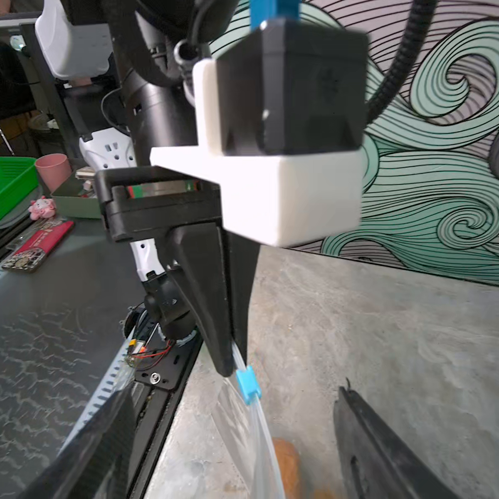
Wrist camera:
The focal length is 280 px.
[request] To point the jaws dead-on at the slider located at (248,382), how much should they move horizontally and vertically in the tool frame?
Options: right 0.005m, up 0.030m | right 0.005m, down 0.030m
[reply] right 0.005m, down 0.030m
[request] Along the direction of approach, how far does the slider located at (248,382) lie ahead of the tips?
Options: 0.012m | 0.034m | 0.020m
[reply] 0.034m
